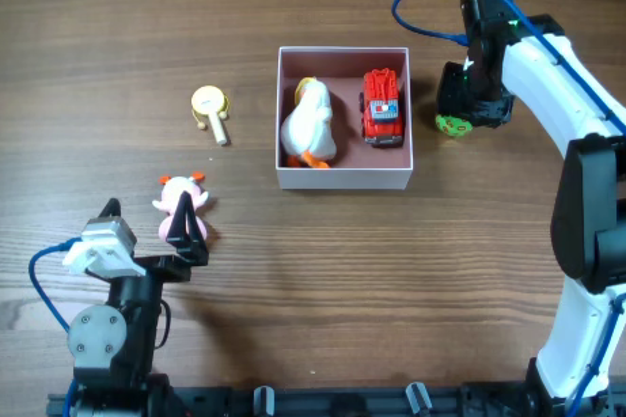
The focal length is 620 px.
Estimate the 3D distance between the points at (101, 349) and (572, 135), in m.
0.47
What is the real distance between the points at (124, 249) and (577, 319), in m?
0.48
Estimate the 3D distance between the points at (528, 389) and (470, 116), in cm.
35.5
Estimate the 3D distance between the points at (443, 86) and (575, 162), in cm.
36.2
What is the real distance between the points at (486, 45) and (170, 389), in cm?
52.3
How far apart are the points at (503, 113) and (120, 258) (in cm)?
52.4
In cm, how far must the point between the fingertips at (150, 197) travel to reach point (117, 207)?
4.9
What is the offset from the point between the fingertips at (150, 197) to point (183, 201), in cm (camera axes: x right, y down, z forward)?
4.8, 0.4, -3.0
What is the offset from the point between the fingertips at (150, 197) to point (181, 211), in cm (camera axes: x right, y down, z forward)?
4.8, 1.4, -4.3
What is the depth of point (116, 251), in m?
0.69
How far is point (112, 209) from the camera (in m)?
0.76
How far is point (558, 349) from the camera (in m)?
0.65
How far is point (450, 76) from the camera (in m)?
0.85
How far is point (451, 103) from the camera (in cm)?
83.8
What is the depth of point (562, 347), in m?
0.64
